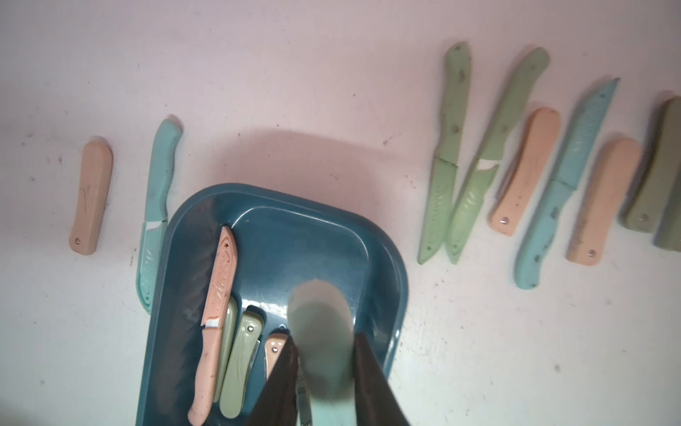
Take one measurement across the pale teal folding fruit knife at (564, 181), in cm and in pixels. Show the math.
Physical span ≈ 2.2 cm
Edge pixels: (551, 176), (577, 186)
Span in pixels = √((577 − 551)² + (186 − 176)²) = 28 px
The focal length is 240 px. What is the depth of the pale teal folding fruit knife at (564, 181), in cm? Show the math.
Distance from the camera = focal length × physical span / span in pixels = 240 × 2.2 / 28 = 18.9 cm
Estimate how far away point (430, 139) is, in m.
0.21
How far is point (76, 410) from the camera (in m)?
0.25
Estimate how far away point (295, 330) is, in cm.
8.9
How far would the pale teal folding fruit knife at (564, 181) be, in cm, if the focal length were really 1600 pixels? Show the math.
Distance from the camera = focal length × physical span / span in pixels = 1600 × 2.2 / 28 = 125.7 cm
